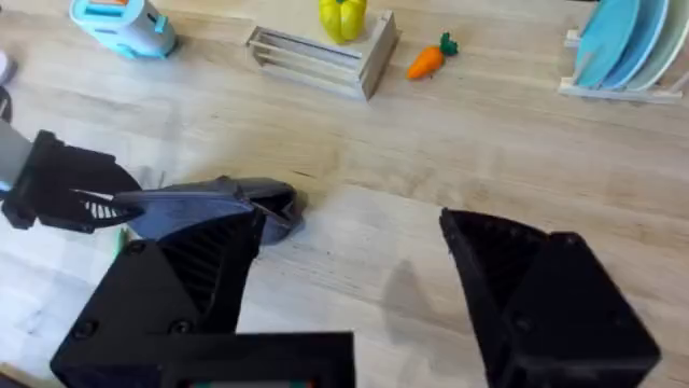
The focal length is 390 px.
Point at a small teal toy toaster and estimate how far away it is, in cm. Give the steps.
Location: (125, 23)
Endpoints: (82, 29), (172, 29)
Apparent size = 172 − 82 = 90 px
Real size ≈ 13.7 cm
Distance = focal length × real size ÷ apparent size = 390 × 13.7 ÷ 90 = 59.4 cm
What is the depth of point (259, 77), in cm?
60.1
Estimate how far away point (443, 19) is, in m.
0.565
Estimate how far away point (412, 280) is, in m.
0.468
